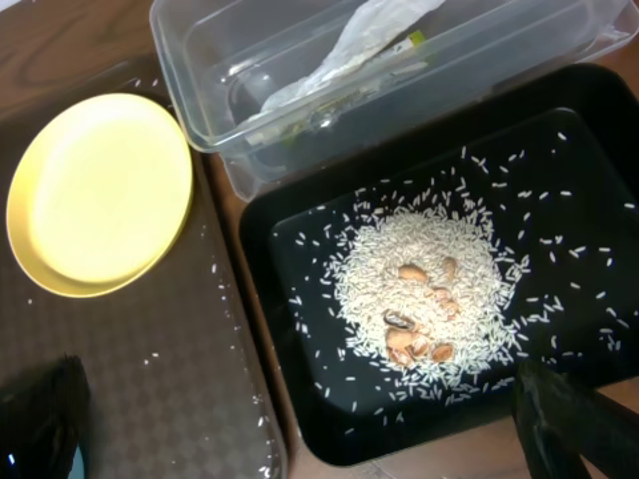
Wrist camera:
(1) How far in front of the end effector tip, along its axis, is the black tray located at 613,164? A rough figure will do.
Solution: 0.22 m
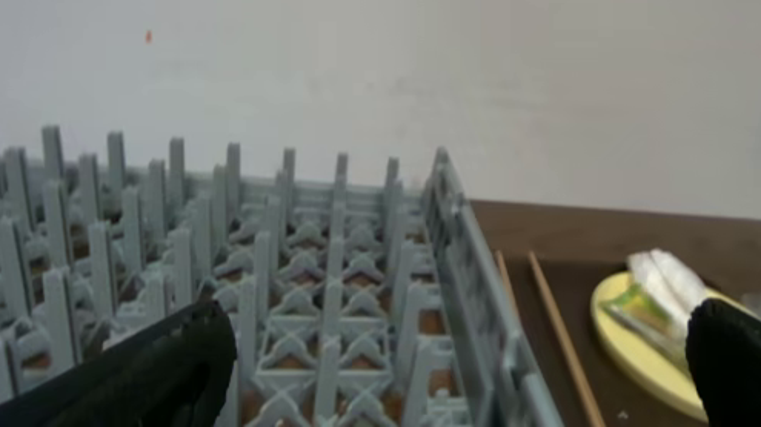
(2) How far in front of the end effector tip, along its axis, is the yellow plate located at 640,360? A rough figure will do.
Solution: 0.24 m
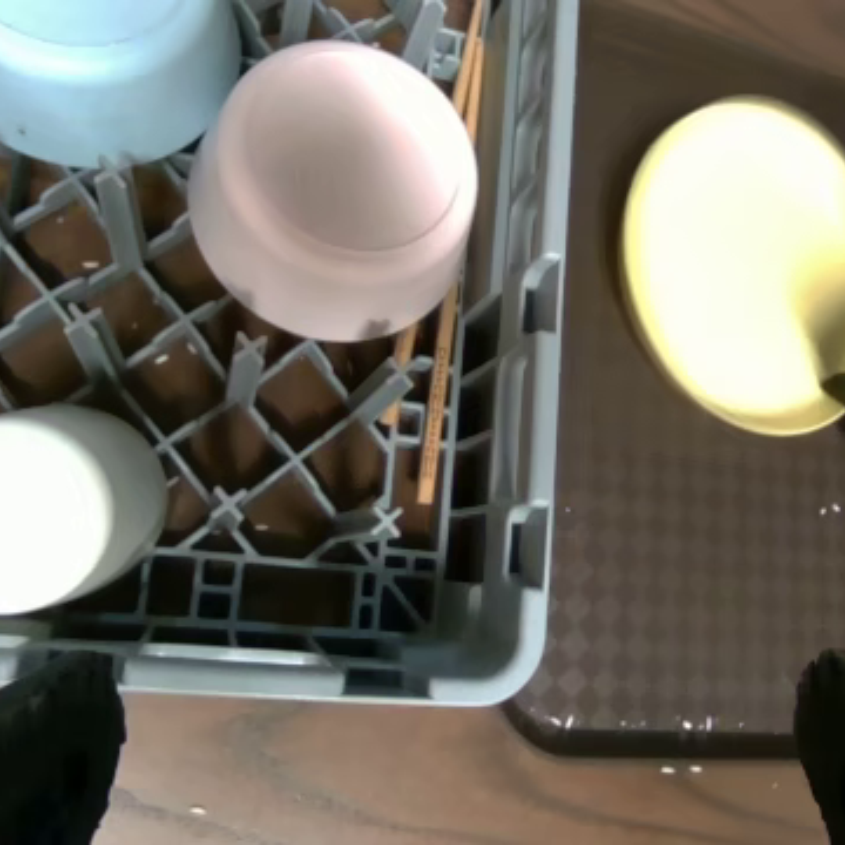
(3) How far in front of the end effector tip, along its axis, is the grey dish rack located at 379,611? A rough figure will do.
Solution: 0.19 m
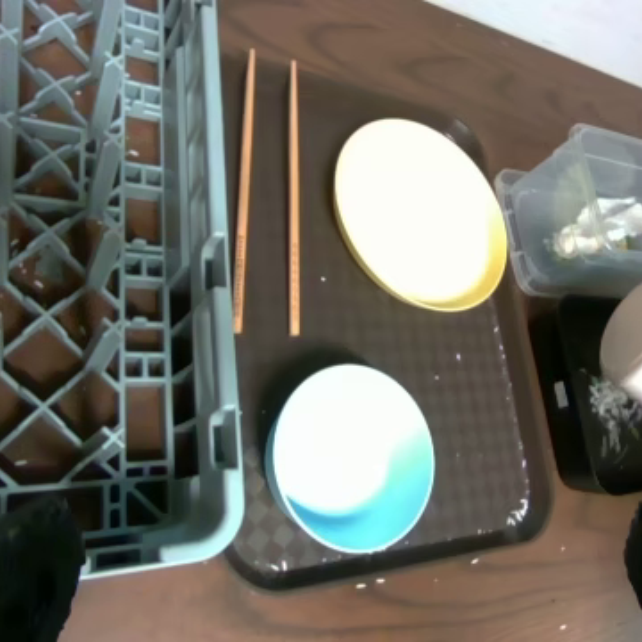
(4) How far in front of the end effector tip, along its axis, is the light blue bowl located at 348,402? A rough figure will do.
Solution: 0.28 m
